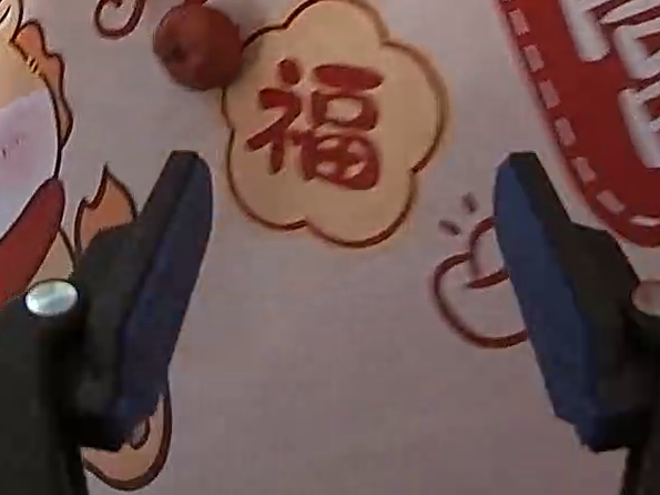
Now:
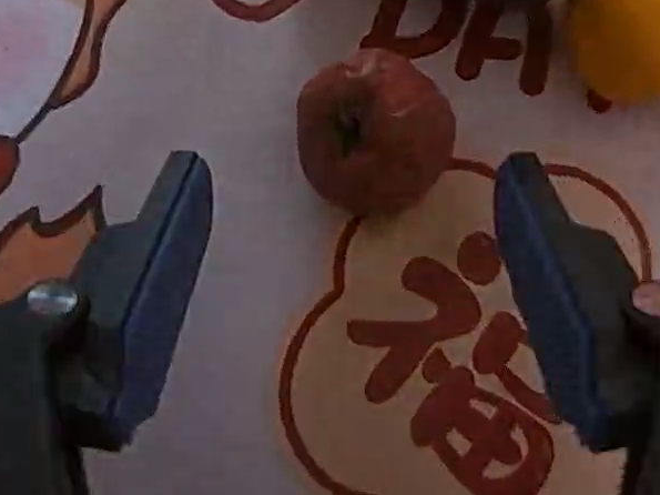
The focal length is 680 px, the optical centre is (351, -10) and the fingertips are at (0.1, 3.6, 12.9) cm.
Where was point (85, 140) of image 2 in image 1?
[86, 149]
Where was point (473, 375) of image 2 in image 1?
[314, 131]
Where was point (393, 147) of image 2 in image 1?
[205, 53]
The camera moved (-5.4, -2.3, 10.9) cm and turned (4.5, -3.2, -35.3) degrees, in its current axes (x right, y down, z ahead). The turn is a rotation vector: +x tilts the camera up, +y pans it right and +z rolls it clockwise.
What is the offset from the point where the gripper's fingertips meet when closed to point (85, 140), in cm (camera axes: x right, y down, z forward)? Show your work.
Same point in image 1: (86, 149)
Lens distortion: too large to triangulate
Depth by eye ≈ 15.2 cm
Right of the camera ≈ -6.4 cm
Down from the camera ≈ 3.6 cm
Offset = (right, down, depth) - fingertips = (-6.4, 3.6, 15.2) - (0.1, 3.6, 12.9) = (-6.5, 0.0, 2.3) cm
If I closed now, would that point be between the fingertips? no
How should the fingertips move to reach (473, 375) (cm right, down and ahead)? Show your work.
Same point in image 1: (314, 131)
Lens distortion: too large to triangulate
Depth by eye ≈ 11.4 cm
Right of the camera ≈ 2.3 cm
Down from the camera ≈ 7.4 cm
Offset = (right, down, depth) - fingertips = (2.3, 7.4, 11.4) - (0.1, 3.6, 12.9) = (2.2, 3.8, -1.5) cm
If I closed now, would that point be between the fingertips? no
